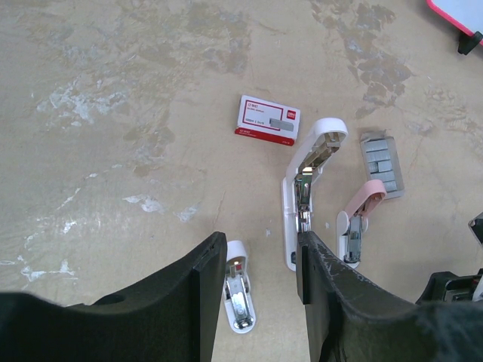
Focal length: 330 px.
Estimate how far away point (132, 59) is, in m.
0.34
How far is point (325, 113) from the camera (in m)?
0.40
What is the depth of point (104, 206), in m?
0.31
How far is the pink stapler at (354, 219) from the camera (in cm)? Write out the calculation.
True size ≈ 3.6 cm
Endpoints: (338, 213), (367, 224)
Size in the image = sqrt((367 - 338)^2 + (224 - 213)^2) = 31 px
Distance = focal length * true size / size in the image = 330 * 3.6 / 31 = 38.3 cm
